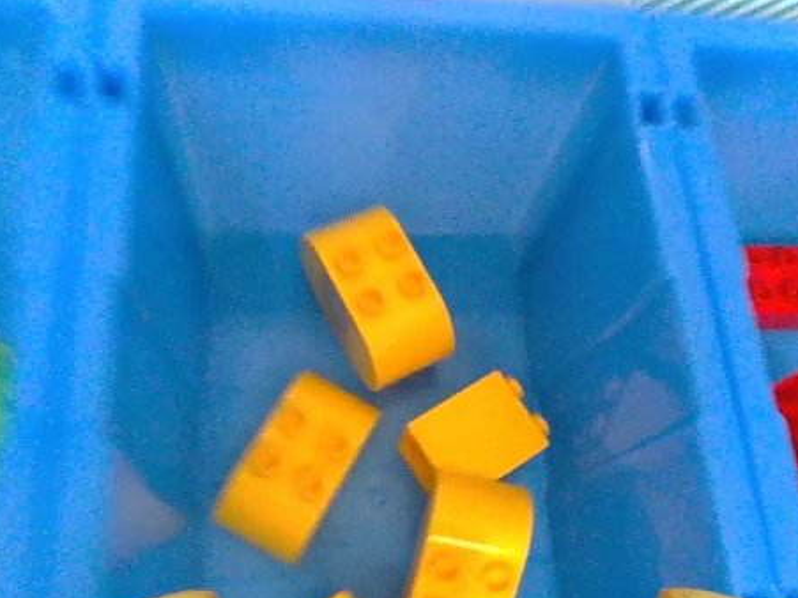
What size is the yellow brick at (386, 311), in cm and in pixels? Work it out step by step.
Actual size ≈ 5.9 cm
Endpoints: (342, 222), (416, 371)
Size in pixels = √((416 - 342)² + (371 - 222)²) = 166 px
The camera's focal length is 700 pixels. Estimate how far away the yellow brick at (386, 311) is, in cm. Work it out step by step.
Distance = focal length · actual size / size in pixels = 700 · 5.9 / 166 = 24.9 cm
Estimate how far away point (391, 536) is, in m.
0.249
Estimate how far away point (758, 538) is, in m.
0.156
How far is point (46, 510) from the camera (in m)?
0.133
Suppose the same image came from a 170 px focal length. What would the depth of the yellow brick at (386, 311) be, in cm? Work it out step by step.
Distance = focal length · actual size / size in pixels = 170 · 5.9 / 166 = 6.0 cm
